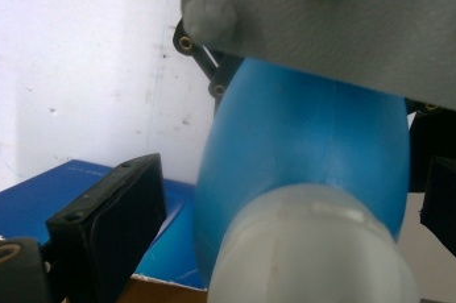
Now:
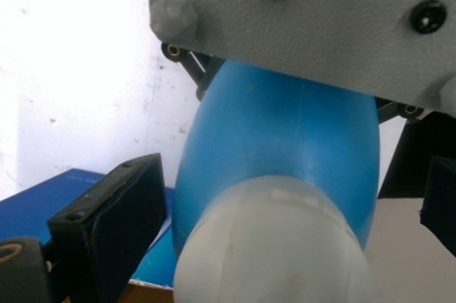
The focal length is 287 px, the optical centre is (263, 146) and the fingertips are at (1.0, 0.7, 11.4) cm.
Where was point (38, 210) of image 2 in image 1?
[37, 201]
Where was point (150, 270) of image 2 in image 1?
[154, 265]
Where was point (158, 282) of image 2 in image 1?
[162, 277]
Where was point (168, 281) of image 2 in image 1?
[172, 276]
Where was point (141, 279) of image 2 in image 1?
[145, 274]
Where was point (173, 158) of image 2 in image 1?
[177, 150]
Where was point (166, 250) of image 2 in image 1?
[171, 245]
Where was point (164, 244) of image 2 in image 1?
[167, 238]
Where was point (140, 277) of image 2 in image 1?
[143, 272]
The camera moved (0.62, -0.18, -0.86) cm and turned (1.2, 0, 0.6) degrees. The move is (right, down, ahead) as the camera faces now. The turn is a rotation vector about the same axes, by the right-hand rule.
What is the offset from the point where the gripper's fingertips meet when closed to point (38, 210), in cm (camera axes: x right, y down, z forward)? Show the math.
Match in image 1: (37, 201)
Lens distortion: small
With the camera's turn undone = (37, 201) rotated by (-1.2, 0, -0.6) degrees = (37, 210)
Parallax in x = 37 − 38 = -1 px, too small to triangulate
Estimated depth ≈ 25.8 cm
Right of the camera ≈ -20.5 cm
Down from the camera ≈ 5.8 cm
From the fingertips = (right, down, depth) − fingertips = (-20.5, 5.8, 25.8) − (1.0, 0.7, 11.4) = (-21.5, 5.1, 14.4) cm
Would the fingertips close on that exact spot? no
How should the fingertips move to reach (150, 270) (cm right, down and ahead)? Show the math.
Match in image 1: (154, 265)
Lens distortion: small
With the camera's turn undone = (154, 265) rotated by (-1.2, 0, -0.6) degrees = (154, 273)
Parallax in x = 154 − 150 = 4 px, too small to triangulate
Estimated depth ≈ 22.5 cm
Right of the camera = (x − centre x) × depth ÷ focal length = (150 − 263) × 22.5 ÷ 287 = -8.9 cm
Down from the camera = (y − centre y) × depth ÷ focal length = (270 − 146) × 22.5 ÷ 287 = 9.7 cm
From the fingertips = (right, down, depth) − fingertips = (-8.9, 9.7, 22.5) − (1.0, 0.7, 11.4) = (-9.9, 9.0, 11.1) cm
Would the fingertips close on that exact spot? no
